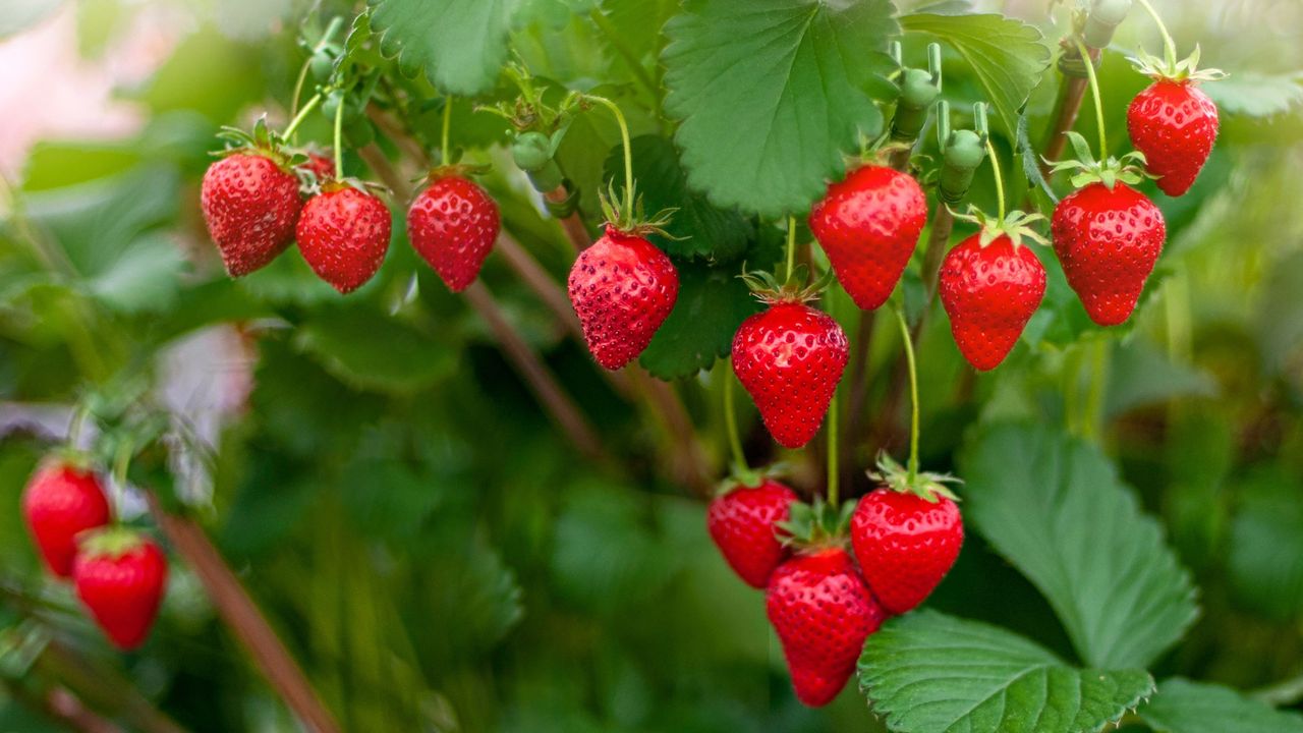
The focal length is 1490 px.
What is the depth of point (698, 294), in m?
0.34
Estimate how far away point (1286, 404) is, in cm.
55.1
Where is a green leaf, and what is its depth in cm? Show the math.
Position in the image: (1078, 543)
Endpoints: (986, 433), (1167, 647)
Apparent size = √((1167 − 986)² + (647 − 433)²) = 280 px
Actual size ≈ 7.7 cm
Depth = focal length × actual size ÷ apparent size = 1490 × 7.7 ÷ 280 = 41.0 cm
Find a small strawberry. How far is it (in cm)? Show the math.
Position in the image: (906, 537)
Endpoints: (898, 613), (907, 472)
Apparent size = √((907 − 898)² + (613 − 472)²) = 141 px
Actual size ≈ 3.2 cm
Depth = focal length × actual size ÷ apparent size = 1490 × 3.2 ÷ 141 = 33.8 cm
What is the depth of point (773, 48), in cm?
30.9
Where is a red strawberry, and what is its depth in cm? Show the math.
Position in the image: (822, 620)
Endpoints: (818, 548), (824, 705)
Apparent size = √((824 − 818)² + (705 − 548)²) = 157 px
Actual size ≈ 3.7 cm
Depth = focal length × actual size ÷ apparent size = 1490 × 3.7 ÷ 157 = 35.1 cm
